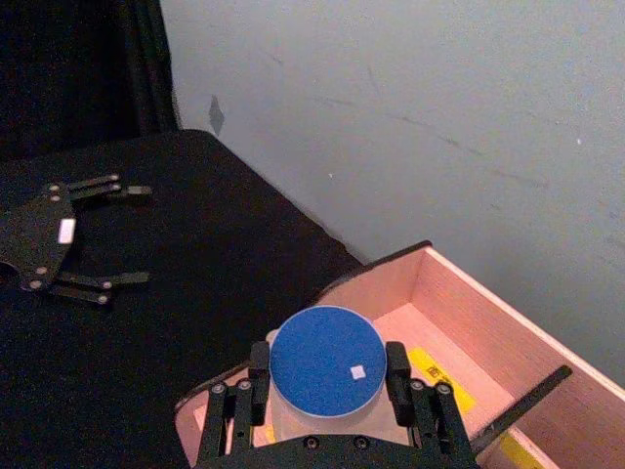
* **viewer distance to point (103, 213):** 520 mm.
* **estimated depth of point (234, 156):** 672 mm.
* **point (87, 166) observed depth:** 627 mm.
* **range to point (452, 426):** 119 mm.
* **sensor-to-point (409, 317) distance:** 286 mm.
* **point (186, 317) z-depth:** 385 mm.
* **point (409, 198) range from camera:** 375 mm.
